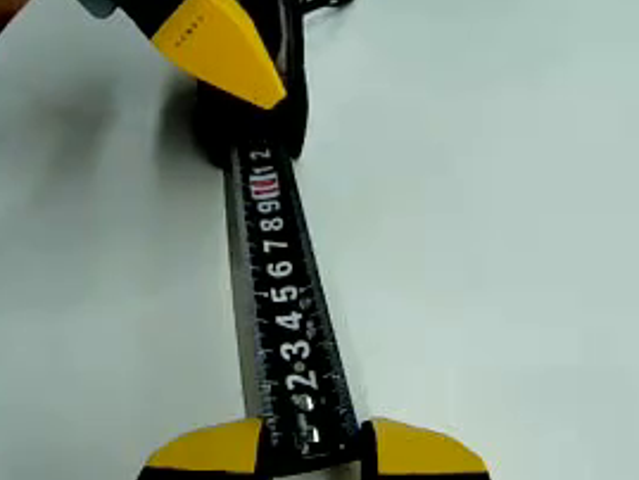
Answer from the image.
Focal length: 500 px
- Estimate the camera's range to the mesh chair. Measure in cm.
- I can't tell, because I don't see any mesh chair.
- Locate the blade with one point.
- [279, 305]
